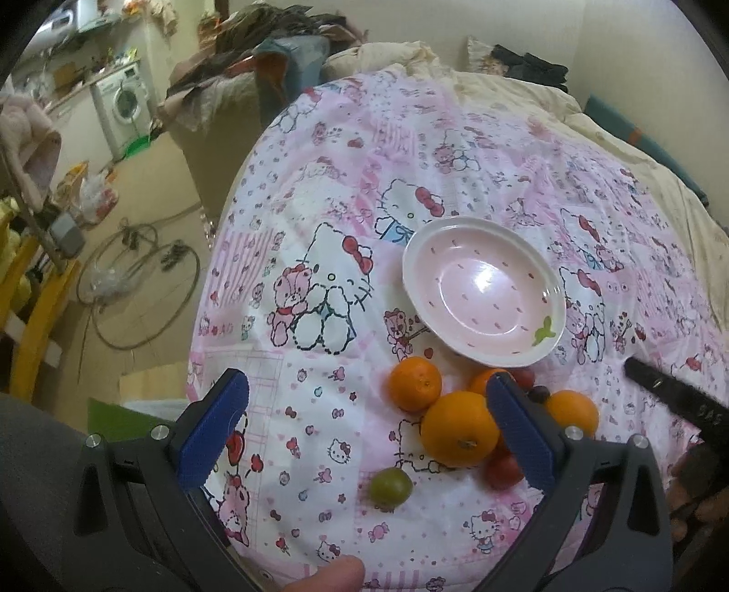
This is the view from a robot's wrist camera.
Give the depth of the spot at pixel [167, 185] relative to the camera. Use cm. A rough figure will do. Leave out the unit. 118
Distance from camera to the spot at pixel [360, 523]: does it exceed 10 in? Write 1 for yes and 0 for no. 0
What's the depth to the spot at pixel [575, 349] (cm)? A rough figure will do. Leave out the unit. 25
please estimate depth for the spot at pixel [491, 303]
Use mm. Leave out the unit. 292
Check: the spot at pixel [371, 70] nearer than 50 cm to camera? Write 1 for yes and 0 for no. 0
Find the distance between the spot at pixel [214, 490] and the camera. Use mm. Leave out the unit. 157
